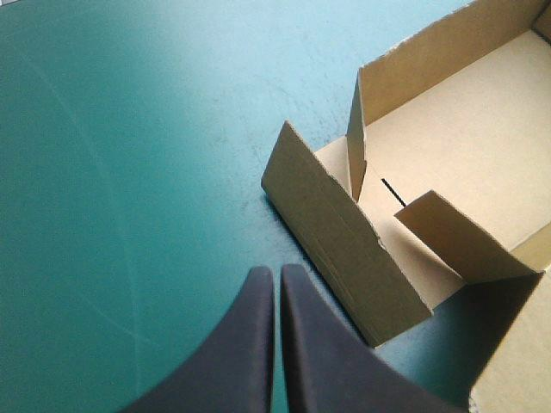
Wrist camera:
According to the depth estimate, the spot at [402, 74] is 41.0 cm from the camera.
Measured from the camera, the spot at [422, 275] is 40.0 cm away.
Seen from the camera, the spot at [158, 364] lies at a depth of 38.7 cm.
